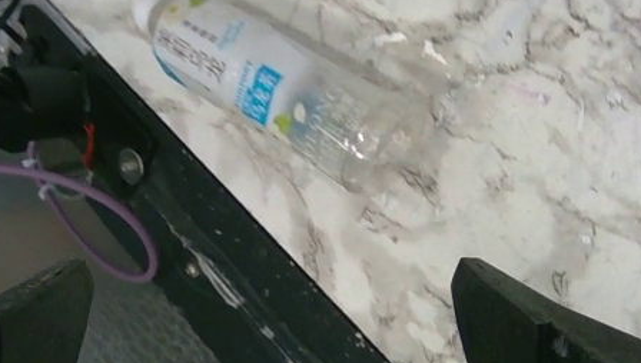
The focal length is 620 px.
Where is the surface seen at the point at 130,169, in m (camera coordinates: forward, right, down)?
(0.511, -0.158, -0.010)

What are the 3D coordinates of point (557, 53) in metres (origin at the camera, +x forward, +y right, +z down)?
(0.320, 0.120, -0.065)

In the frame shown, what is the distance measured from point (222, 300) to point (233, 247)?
0.046 m

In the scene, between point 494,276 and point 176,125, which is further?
point 176,125

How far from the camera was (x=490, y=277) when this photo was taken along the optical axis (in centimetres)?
12.8

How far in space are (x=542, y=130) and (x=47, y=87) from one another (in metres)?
0.369

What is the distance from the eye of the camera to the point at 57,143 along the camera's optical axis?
0.562 m

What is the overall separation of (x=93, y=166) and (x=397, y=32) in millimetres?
309

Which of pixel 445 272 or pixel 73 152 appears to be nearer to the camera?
pixel 445 272

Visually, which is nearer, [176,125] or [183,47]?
[183,47]

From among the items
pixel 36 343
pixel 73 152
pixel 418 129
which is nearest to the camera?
pixel 36 343

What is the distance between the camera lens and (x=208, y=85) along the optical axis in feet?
1.224

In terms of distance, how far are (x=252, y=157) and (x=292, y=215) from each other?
2.00 inches

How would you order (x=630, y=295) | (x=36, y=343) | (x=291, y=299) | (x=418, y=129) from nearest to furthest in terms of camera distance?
(x=36, y=343), (x=630, y=295), (x=418, y=129), (x=291, y=299)

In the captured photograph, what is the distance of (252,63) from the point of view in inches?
13.83

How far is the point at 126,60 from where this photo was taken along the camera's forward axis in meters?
0.499

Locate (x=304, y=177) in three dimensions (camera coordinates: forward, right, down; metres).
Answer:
(0.423, -0.012, -0.002)

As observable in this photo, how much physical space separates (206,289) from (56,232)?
0.206 meters

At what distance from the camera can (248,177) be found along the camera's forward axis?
0.451 metres

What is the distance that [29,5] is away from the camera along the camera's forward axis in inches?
21.65

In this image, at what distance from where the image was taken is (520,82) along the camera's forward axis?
333 mm

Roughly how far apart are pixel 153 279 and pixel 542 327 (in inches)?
18.53

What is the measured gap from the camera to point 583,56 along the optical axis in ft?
1.028
